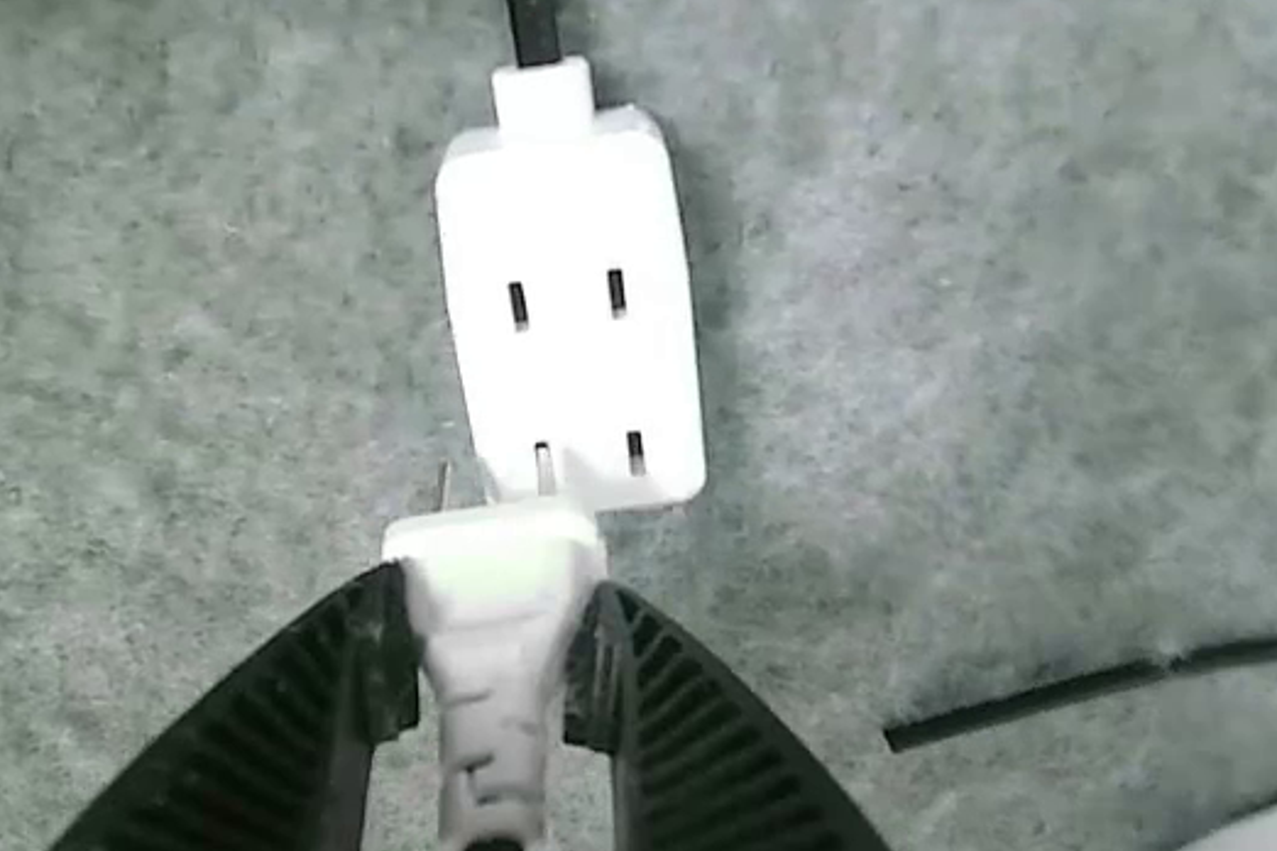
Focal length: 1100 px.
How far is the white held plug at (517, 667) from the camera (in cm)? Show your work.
True size ≈ 3.2 cm
Edge pixels: (484, 506), (545, 799)
Apparent size = √((545 - 484)² + (799 - 506)²) = 299 px
Distance from the camera = focal length × true size / apparent size = 1100 × 3.2 / 299 = 11.8 cm
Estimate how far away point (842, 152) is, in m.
0.14
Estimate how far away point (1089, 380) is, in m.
0.16
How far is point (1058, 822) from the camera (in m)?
0.19
